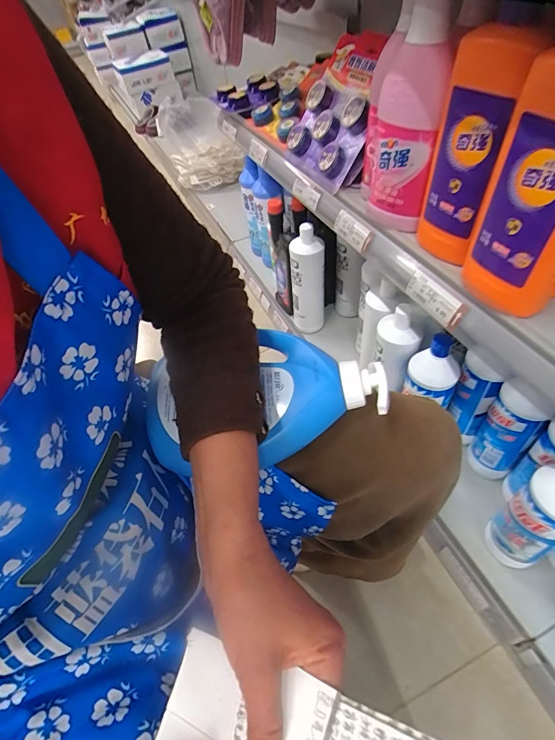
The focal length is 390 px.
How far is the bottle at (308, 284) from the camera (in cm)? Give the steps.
Opposite edges: (306, 222), (306, 333)
Physical span ≈ 26.3 cm
Apparent span = 333 - 222 = 111 px
Depth = focal length * physical span / apparent span = 390 * 26.3 / 111 = 92.4 cm
